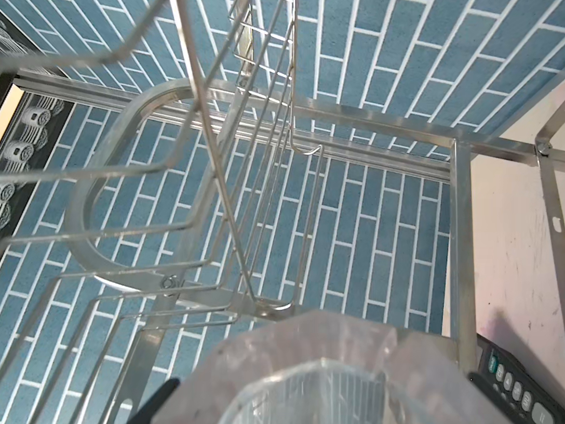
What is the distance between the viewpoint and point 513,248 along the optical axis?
417mm

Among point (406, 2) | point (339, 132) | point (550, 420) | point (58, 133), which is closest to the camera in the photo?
point (550, 420)

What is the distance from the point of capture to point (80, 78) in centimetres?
77.3

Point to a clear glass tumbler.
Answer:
[329, 405]

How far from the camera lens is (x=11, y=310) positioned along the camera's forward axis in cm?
70.4

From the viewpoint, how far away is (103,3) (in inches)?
20.74

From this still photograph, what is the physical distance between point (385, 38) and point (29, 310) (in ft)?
2.46

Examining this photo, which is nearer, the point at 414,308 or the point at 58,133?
the point at 414,308

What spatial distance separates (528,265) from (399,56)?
295 mm

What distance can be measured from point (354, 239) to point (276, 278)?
6.69 inches

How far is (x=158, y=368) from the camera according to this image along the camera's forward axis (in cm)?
66.1

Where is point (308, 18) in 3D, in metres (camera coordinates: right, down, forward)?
(0.036, -0.235, 0.441)

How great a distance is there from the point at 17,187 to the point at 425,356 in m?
0.90

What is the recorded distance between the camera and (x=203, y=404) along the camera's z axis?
3.16 inches

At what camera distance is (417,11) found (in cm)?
38.6

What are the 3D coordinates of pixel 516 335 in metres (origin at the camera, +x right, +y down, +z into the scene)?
(0.268, 0.132, 0.382)

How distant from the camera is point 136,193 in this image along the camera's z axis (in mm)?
747

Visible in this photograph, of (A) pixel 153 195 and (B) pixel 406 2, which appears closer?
(B) pixel 406 2
